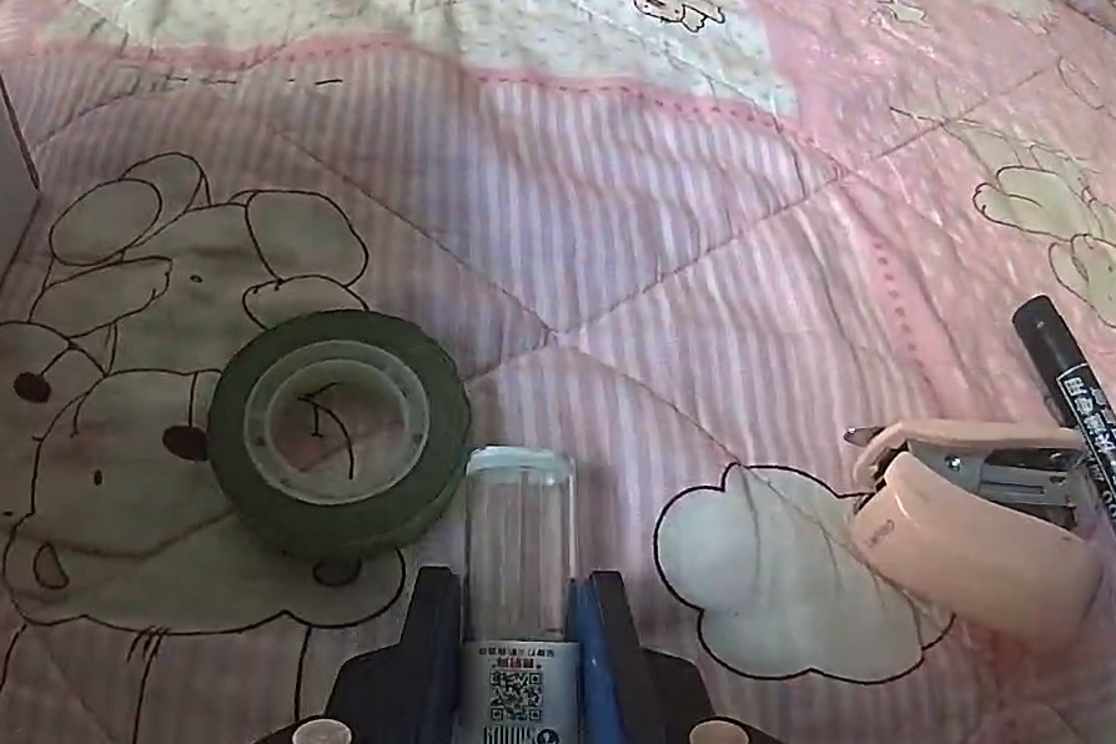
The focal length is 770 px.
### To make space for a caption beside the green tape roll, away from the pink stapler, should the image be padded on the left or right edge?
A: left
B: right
A

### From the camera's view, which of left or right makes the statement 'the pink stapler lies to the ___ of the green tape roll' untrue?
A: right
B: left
B

